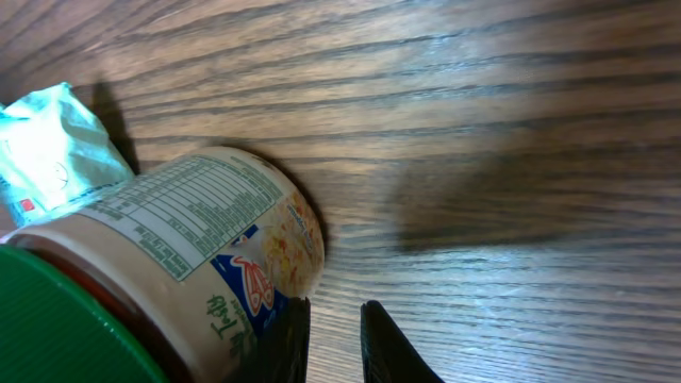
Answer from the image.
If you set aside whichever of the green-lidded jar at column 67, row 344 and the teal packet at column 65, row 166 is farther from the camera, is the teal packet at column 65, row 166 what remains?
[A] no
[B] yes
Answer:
[A]
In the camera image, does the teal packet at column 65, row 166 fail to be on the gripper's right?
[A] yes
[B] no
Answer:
[A]
